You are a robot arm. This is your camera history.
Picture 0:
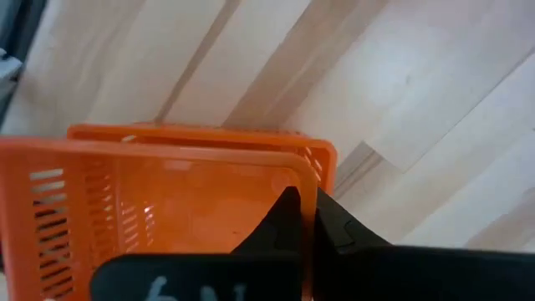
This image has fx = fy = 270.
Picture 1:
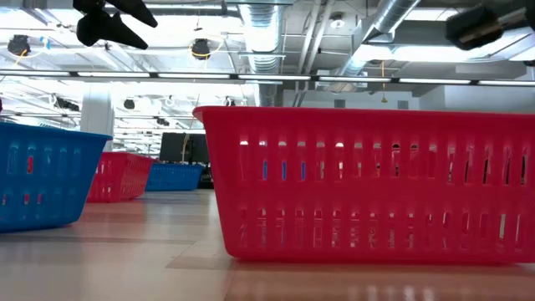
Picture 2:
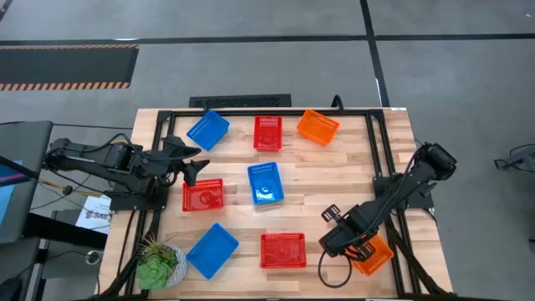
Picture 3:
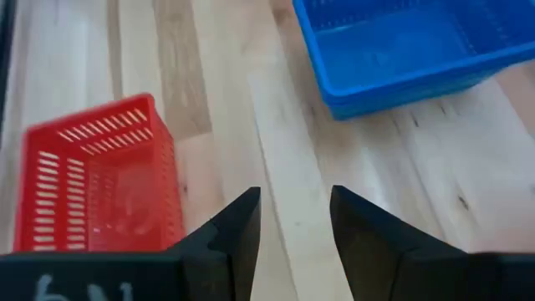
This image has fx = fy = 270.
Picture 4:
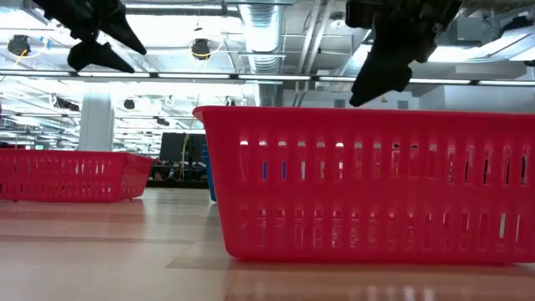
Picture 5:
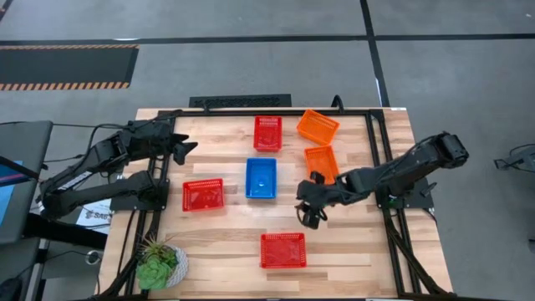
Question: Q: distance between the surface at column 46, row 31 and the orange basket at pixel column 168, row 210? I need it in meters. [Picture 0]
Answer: 0.161 metres

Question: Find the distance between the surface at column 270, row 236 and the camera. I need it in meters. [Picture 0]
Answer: 0.065 metres

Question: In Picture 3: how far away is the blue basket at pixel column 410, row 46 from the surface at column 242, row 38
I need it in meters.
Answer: 0.171 metres

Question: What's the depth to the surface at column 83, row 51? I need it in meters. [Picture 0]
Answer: 0.204 metres

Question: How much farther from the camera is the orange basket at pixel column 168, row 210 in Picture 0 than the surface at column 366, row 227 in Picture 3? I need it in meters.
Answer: 0.136 metres

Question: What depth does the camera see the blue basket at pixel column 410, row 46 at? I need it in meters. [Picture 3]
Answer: 0.263 metres

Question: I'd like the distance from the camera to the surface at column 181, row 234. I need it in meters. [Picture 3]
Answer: 0.232 metres

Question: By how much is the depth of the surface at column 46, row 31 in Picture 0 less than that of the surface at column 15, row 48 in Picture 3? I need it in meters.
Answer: 0.138 metres

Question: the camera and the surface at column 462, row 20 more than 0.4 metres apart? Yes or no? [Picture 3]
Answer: no

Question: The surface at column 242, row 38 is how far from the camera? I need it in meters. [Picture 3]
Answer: 0.299 metres

